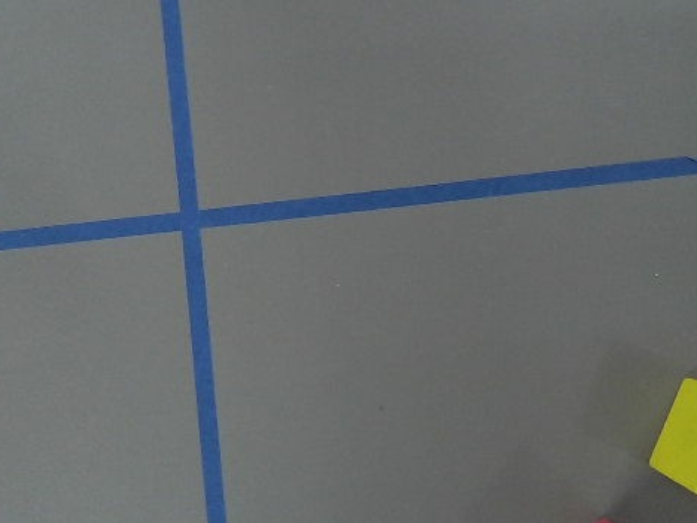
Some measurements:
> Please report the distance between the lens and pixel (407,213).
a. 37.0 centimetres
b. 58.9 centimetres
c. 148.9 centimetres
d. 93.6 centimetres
a.
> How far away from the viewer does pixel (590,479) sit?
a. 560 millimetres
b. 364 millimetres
b.
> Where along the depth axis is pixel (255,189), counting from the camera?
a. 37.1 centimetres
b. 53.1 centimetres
a.
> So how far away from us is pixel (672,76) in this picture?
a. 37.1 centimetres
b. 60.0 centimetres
a.
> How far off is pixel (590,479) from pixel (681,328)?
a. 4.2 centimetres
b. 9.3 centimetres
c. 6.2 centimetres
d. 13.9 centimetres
b.
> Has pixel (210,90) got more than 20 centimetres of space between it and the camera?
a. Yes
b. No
a.
